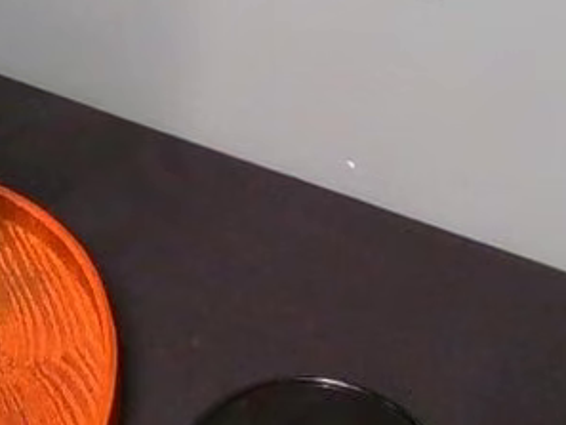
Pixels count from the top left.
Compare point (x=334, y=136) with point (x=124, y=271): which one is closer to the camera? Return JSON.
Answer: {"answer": "point (x=124, y=271)"}
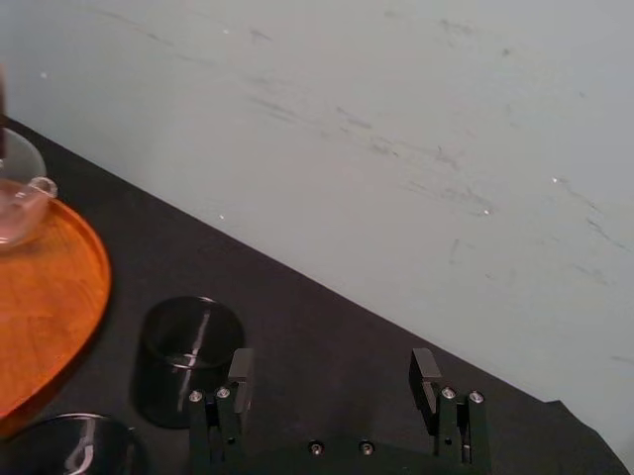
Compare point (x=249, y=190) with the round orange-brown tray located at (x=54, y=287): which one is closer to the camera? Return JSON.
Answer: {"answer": "round orange-brown tray located at (x=54, y=287)"}
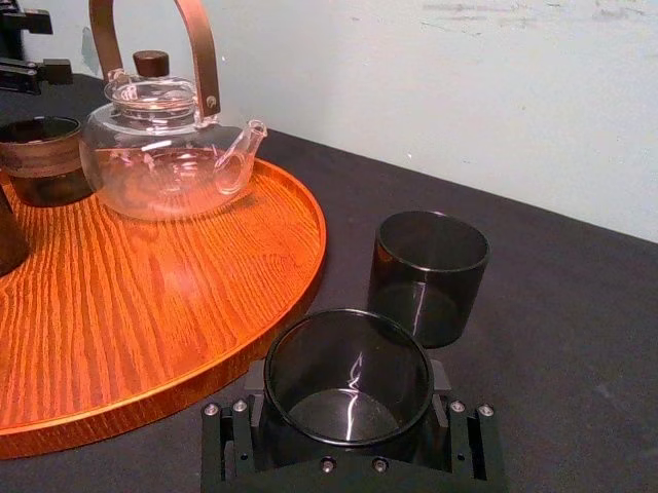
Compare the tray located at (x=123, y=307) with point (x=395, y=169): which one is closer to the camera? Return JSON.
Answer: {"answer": "tray located at (x=123, y=307)"}
